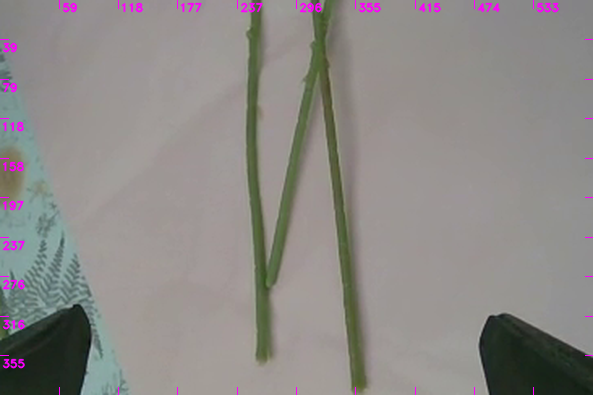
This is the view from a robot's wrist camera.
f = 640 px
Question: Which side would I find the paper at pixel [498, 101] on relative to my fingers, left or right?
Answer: right

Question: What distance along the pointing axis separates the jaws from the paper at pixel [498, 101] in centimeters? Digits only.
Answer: 15.3

